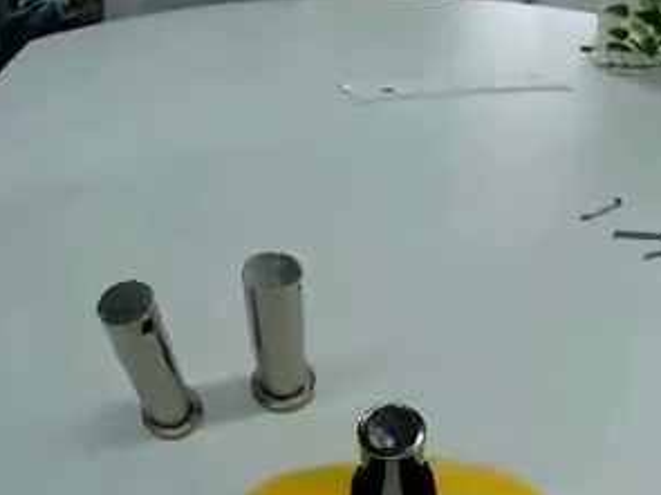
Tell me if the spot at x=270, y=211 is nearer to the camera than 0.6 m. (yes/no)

yes

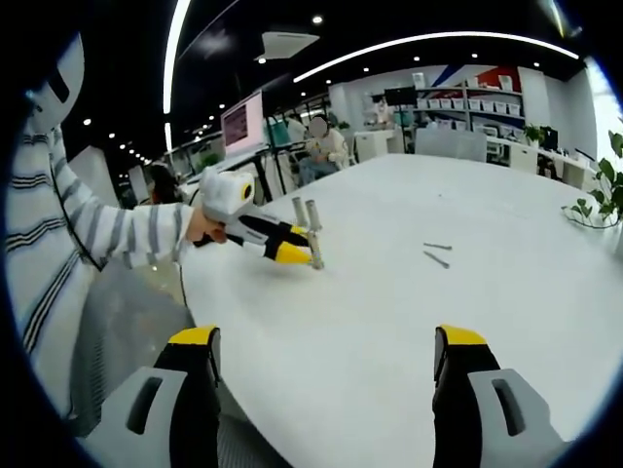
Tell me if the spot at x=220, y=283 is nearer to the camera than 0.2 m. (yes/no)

no

